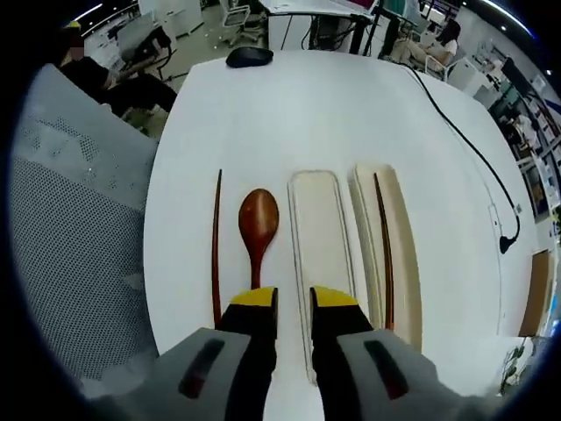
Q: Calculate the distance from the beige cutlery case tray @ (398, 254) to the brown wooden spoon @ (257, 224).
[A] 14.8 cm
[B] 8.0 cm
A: [A] 14.8 cm
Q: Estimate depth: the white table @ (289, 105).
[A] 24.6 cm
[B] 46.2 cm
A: [A] 24.6 cm
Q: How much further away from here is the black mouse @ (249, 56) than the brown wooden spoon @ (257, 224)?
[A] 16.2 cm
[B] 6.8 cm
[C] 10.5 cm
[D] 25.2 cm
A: [C] 10.5 cm
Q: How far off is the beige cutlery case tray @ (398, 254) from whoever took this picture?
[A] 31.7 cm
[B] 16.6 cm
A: [B] 16.6 cm
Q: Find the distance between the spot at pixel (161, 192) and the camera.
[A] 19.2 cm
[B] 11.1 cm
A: [A] 19.2 cm
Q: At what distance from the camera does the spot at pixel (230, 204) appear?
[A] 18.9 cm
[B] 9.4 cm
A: [A] 18.9 cm
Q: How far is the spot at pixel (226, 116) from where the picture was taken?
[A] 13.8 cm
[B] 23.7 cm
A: [B] 23.7 cm
